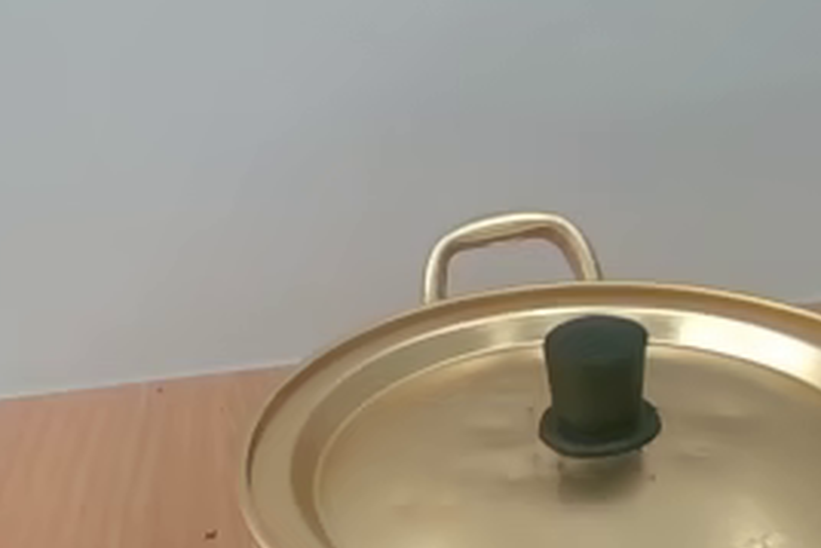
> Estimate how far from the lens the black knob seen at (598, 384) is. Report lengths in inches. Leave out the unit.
10.4
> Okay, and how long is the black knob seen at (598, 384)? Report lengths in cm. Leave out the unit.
3.2
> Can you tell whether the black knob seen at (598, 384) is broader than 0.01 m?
Yes.
